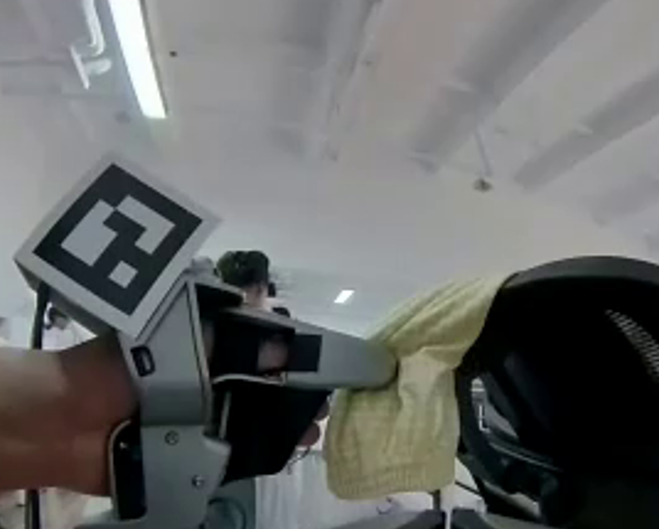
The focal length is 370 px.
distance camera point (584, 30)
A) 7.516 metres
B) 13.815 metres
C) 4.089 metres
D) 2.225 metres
D
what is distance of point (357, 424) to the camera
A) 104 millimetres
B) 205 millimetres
B
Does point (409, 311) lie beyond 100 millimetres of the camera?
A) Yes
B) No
A
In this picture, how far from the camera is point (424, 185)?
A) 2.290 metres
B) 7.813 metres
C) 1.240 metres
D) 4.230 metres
D
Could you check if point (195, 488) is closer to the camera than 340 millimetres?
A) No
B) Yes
B
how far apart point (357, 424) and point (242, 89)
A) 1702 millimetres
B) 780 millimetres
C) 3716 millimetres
C
